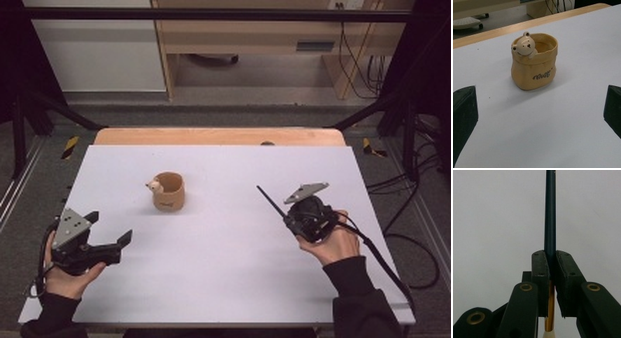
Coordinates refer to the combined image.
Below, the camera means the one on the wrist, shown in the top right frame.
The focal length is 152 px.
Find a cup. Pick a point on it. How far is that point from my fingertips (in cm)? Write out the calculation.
Where the fingertips would meet: at (539, 92), depth ≈ 11.2 cm
Cup: at (534, 61), depth ≈ 23.8 cm
Ahead = object depth − fingertip depth = 23.8 − 11.2 = 12.6 cm
Right of the fingertips ≈ 0.5 cm
Down from the fingertips ≈ -4.0 cm
Straight-line distance = √(ahead² + right² + down²) = √(12.6² + 0.5² + (-4.0)²) = 13.2 cm
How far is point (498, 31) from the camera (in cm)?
50.6
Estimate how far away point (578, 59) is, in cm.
34.7
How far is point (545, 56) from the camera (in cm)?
23.9
